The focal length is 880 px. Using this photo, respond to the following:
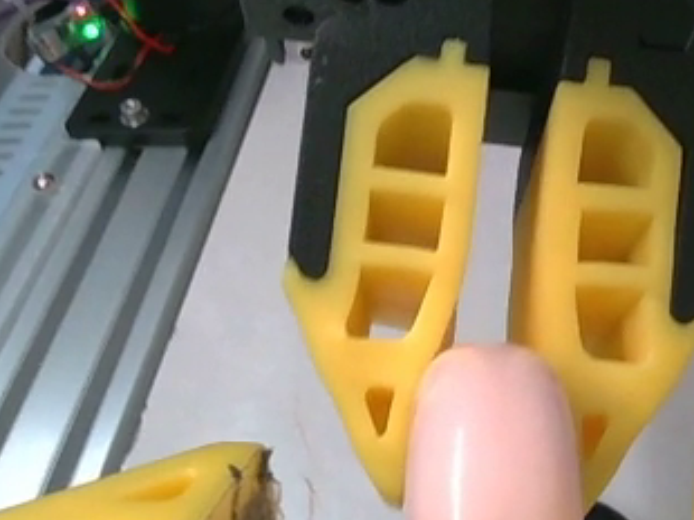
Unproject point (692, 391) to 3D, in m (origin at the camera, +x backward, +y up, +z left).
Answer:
(-0.288, -0.044, -0.116)

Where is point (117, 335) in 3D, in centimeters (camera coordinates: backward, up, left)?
(-35.2, -2.7, 8.5)

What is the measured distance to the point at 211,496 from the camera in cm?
8.2

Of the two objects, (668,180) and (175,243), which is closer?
(668,180)

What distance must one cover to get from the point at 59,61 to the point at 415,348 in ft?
1.271

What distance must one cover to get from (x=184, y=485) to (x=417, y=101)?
0.062 metres

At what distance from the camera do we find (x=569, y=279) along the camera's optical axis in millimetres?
123

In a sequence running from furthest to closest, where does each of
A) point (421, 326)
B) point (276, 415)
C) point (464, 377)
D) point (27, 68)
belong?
point (27, 68) → point (276, 415) → point (421, 326) → point (464, 377)

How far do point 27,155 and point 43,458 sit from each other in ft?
0.550

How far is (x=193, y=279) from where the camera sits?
36.0 centimetres

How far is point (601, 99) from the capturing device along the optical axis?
12.2 cm

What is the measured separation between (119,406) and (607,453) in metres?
0.238

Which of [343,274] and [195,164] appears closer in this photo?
[343,274]

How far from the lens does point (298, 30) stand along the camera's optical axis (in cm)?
16.2

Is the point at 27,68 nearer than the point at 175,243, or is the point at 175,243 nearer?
the point at 175,243

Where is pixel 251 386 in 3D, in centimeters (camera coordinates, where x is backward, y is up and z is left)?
(-32.1, -4.4, 3.2)

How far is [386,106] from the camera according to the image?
0.124 m

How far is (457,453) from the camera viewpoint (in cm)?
9.6

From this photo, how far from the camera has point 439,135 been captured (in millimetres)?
127

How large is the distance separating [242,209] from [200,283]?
0.041m

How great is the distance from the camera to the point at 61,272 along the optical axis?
1.240 ft

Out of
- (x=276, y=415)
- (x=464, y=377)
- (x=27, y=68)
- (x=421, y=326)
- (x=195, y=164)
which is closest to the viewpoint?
(x=464, y=377)
